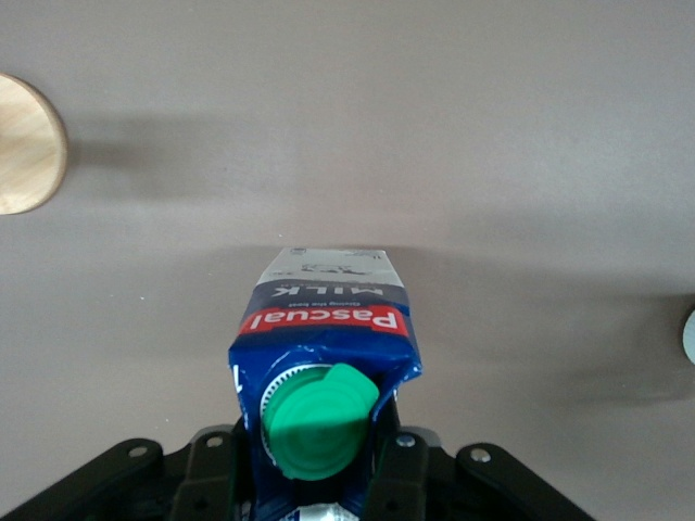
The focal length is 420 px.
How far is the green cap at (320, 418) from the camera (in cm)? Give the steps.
Actual size ≈ 3.4 cm
Opposite edges: (276, 463), (363, 376)
Apparent size = √((363 − 276)² + (463 − 376)²) = 123 px
Depth = focal length × actual size ÷ apparent size = 420 × 3.4 ÷ 123 = 11.6 cm
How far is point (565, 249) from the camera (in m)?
0.39
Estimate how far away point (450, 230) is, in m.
0.39
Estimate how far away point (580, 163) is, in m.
0.38
